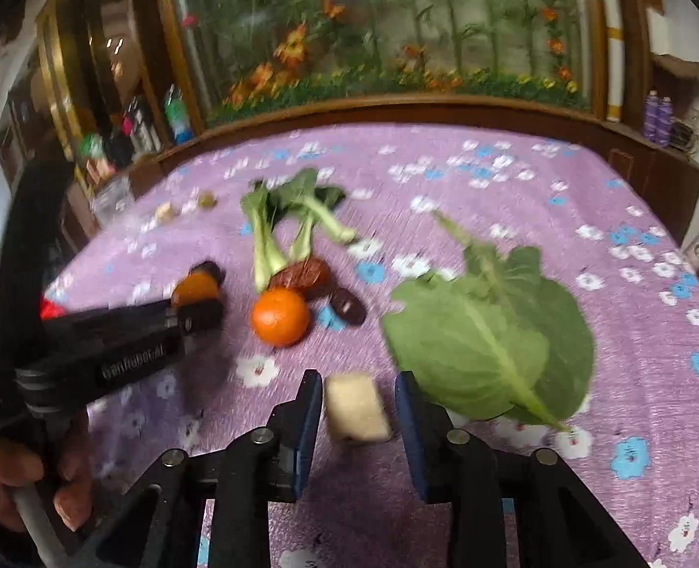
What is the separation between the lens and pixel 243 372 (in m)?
0.162

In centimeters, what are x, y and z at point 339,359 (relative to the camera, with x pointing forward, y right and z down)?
(16.0, -0.6, 4.1)

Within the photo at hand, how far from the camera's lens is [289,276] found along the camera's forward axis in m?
0.187

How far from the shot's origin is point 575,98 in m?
0.752

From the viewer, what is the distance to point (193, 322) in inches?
6.39

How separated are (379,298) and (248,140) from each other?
1308 mm

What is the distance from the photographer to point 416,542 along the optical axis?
84 millimetres

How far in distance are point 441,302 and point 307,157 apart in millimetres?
369

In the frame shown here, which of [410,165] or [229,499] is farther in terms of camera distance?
[410,165]

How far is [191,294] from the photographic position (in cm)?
17.7

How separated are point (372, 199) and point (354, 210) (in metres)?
0.027

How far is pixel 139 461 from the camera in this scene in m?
0.121

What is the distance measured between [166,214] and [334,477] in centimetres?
40.1

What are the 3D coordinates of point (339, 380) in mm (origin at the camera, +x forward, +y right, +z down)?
(106, -4, 35)

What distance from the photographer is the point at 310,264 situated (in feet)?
0.619

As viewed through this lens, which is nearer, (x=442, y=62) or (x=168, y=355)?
(x=168, y=355)

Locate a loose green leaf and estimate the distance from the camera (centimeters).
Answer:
(497, 335), 13.6 centimeters

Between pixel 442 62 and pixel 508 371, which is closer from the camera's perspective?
pixel 508 371
